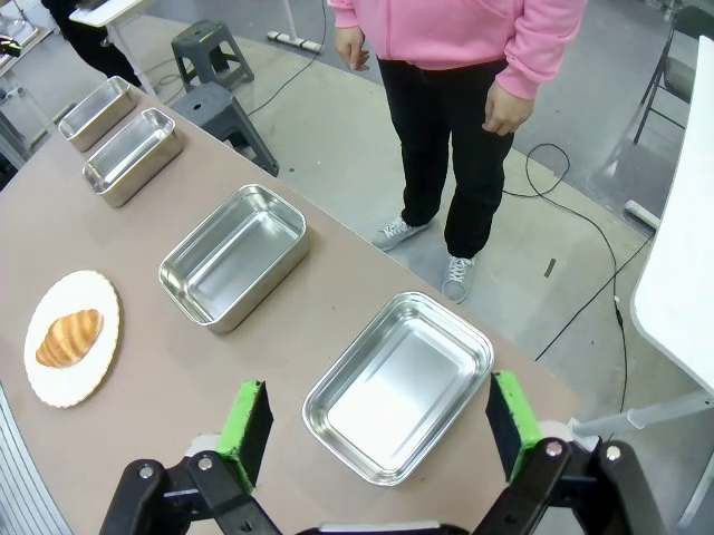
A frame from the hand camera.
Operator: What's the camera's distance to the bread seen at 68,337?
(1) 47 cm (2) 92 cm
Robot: 1
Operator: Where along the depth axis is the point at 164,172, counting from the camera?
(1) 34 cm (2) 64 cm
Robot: 2
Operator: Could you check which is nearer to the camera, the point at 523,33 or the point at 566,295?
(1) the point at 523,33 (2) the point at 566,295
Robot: 1
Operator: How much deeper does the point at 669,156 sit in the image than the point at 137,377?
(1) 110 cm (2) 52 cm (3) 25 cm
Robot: 1
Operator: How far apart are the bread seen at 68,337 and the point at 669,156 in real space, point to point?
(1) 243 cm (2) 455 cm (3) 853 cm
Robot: 1
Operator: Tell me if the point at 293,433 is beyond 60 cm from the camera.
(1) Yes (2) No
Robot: 2
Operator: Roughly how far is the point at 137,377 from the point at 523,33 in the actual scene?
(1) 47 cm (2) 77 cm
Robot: 2
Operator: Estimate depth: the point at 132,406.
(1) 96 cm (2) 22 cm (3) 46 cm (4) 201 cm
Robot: 3
